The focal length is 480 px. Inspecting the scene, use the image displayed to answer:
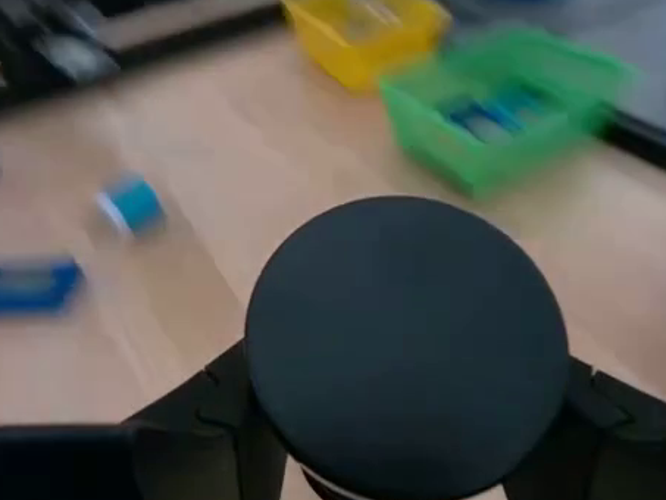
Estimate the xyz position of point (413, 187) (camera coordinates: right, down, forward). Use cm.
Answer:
(5.9, -4.6, 35.2)

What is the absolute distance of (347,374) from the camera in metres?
0.064

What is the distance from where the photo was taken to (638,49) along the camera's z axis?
2.221 m

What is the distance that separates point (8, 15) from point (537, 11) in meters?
2.847

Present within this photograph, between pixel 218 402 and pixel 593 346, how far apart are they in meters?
0.235

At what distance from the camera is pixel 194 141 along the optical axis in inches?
16.89

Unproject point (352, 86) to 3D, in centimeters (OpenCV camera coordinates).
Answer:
(1.8, -15.3, 44.7)

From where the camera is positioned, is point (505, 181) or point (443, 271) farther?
point (505, 181)

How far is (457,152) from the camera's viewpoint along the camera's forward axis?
12.08 inches

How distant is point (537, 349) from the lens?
0.213 feet

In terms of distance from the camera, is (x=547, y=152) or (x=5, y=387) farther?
(x=547, y=152)

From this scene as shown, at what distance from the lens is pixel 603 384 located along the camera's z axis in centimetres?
7.0

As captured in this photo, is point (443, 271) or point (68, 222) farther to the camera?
point (68, 222)

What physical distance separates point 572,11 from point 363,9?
106.79 inches

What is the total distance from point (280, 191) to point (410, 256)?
0.300 metres

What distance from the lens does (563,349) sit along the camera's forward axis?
65 mm

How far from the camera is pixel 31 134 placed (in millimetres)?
468
